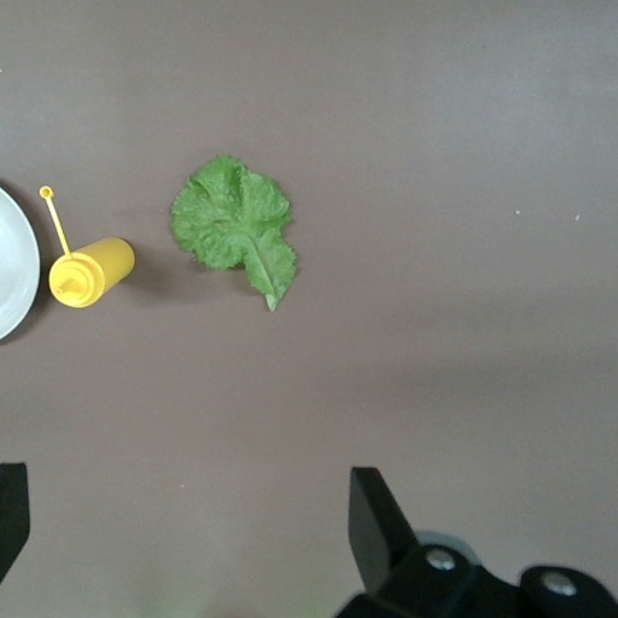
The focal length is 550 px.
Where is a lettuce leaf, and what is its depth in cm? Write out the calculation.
Position in the image: (231, 210)
Edge pixels: (184, 186), (295, 260)
Size in pixels = √((295 - 184)² + (260 - 186)²) = 133 px
Physical size ≈ 14.1 cm
Distance = focal length · physical size / size in pixels = 550 · 14.1 / 133 = 58.3 cm
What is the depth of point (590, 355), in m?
0.609
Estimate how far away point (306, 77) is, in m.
0.565
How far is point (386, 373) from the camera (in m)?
0.617
